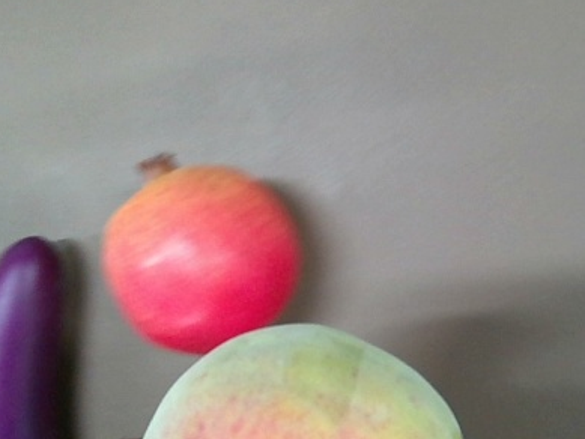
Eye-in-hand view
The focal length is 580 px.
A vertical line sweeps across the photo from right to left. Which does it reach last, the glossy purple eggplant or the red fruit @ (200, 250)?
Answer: The glossy purple eggplant.
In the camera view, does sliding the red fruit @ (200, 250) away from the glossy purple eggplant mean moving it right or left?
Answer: Right.
